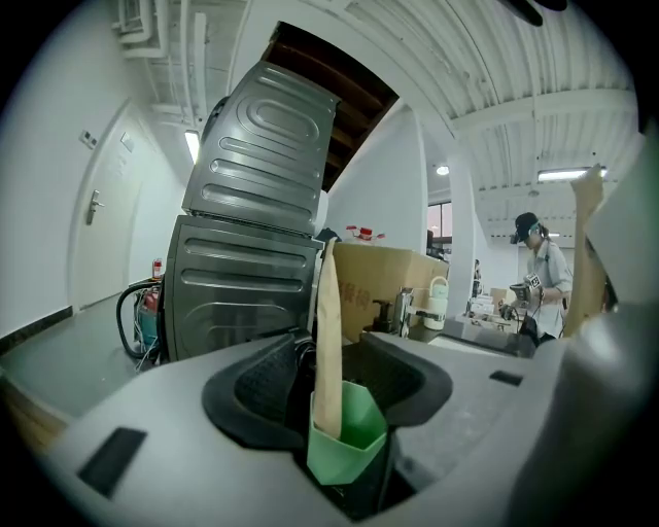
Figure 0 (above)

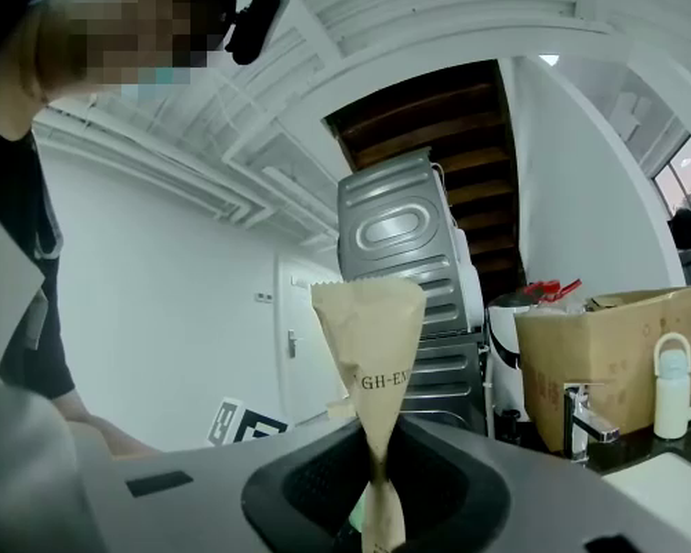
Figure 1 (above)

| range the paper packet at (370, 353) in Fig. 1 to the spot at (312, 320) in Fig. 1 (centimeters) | 278 |
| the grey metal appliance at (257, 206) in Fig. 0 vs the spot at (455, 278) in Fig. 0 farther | spot at (455, 278) in Fig. 0 |
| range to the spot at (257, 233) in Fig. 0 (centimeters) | 48 |
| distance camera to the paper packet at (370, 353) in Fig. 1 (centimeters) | 8 |
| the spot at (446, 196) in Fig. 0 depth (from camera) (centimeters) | 298 |
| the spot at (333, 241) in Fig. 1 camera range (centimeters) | 293 |
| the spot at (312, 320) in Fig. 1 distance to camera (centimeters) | 276 |
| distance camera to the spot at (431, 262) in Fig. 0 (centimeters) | 62 |
